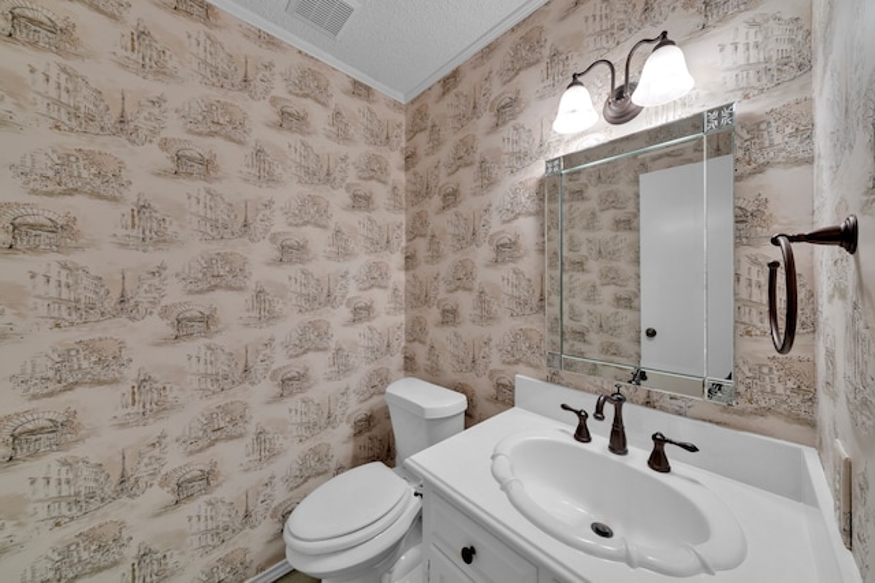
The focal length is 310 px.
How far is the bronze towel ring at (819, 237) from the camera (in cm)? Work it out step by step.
Edge pixels: (855, 216), (771, 342)
Real span ≈ 22.7 cm
Span in the image = √((855 − 771)² + (342 − 216)²) = 151 px
Distance from the camera = focal length × real span / span in the image = 310 × 22.7 / 151 = 46.6 cm
